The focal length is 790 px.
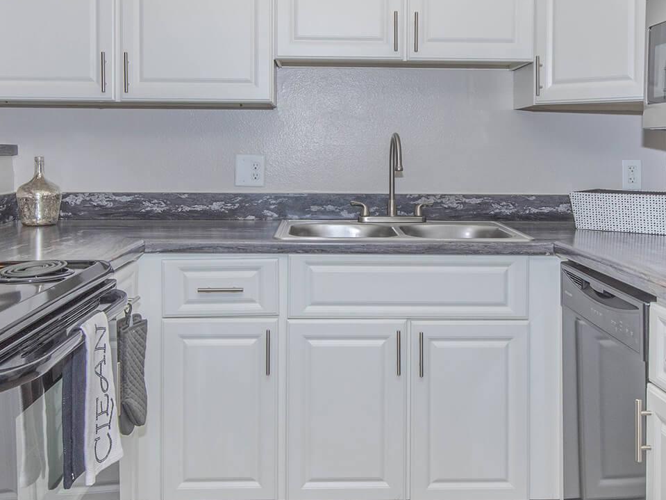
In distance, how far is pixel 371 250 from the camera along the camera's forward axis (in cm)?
238

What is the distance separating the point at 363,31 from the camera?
8.73ft

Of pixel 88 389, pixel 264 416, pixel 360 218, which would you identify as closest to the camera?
pixel 88 389

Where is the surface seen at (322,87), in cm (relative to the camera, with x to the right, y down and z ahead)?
(-4, -63, 300)

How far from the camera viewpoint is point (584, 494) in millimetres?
2213

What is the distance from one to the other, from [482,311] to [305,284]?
539 millimetres

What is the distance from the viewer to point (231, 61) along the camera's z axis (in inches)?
105

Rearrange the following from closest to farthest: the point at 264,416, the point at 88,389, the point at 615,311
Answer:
the point at 88,389 < the point at 615,311 < the point at 264,416

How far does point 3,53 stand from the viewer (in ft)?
8.63

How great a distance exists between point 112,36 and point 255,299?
1.03m

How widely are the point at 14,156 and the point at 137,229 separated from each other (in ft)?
2.16

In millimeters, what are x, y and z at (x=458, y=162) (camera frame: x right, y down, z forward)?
(484, -345, 3057)

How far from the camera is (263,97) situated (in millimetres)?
2677

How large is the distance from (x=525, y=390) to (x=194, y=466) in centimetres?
103

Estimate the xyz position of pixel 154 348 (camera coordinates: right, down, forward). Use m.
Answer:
(-0.54, 0.29, 2.39)

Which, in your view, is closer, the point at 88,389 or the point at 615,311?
the point at 88,389

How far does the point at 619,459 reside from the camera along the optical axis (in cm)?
193

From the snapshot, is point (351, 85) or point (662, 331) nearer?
point (662, 331)

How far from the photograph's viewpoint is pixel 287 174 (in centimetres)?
304

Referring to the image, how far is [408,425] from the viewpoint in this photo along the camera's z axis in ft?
8.00

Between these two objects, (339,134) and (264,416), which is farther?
(339,134)

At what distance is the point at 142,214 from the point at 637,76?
1828 mm

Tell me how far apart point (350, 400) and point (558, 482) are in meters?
0.68
